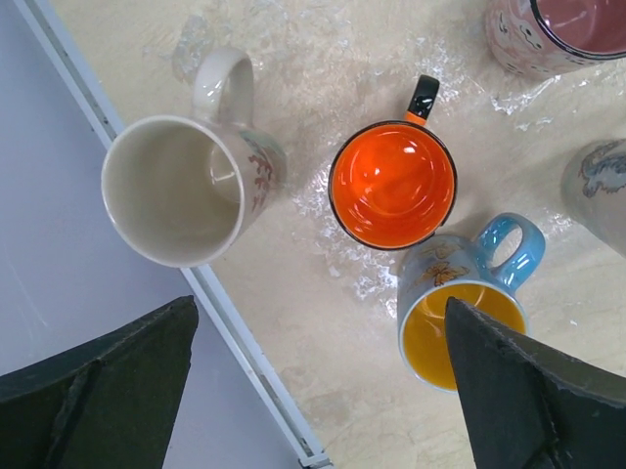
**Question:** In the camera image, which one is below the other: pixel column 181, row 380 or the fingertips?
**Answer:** pixel column 181, row 380

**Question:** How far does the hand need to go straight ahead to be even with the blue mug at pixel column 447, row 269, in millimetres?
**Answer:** 95 millimetres

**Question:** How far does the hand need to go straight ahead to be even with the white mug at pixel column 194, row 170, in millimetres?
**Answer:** 202 millimetres

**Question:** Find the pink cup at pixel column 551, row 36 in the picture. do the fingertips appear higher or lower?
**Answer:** lower

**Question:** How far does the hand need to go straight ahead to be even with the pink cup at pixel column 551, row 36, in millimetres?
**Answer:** 146 millimetres

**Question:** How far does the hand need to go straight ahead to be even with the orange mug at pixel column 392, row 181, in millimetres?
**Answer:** 198 millimetres

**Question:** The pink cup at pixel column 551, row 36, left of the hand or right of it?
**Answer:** right

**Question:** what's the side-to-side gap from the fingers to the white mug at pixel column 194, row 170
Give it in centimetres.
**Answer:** 11.9 centimetres to the left

